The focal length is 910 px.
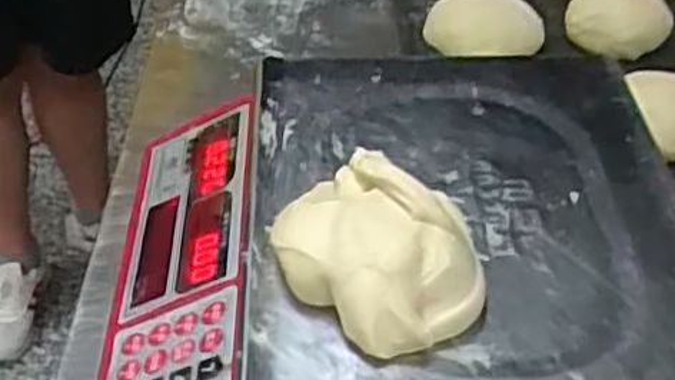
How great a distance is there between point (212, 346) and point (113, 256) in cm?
16.9

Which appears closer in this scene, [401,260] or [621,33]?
[401,260]

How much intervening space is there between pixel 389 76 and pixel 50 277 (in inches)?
48.05

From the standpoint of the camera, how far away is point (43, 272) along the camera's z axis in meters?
1.615

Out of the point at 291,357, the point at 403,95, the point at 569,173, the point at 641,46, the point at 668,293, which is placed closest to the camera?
the point at 291,357

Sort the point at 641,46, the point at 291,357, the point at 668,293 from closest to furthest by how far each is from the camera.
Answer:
the point at 291,357 < the point at 668,293 < the point at 641,46

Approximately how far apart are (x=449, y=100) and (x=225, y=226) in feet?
0.520

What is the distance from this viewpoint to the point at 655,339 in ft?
1.369

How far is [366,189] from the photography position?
43.5 cm

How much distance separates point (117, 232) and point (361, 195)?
236 mm

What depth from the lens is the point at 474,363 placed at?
40.4 cm

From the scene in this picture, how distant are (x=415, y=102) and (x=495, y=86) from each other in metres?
0.055

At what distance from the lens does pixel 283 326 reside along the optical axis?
412 millimetres

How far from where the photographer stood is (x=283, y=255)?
16.24 inches

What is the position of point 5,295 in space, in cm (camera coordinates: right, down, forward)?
(-56.4, 17.8, 152.2)

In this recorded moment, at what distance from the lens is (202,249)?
1.679ft

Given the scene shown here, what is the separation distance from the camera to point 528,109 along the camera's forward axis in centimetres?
55.8

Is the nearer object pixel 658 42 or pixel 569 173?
pixel 569 173

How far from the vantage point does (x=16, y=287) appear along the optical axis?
4.979 feet

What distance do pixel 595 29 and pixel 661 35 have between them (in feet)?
0.200

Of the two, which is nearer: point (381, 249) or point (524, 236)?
point (381, 249)

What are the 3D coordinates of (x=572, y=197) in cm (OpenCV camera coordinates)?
(12.6, 0.4, 49.4)

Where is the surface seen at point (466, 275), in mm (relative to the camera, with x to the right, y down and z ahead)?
(58, 38, 413)
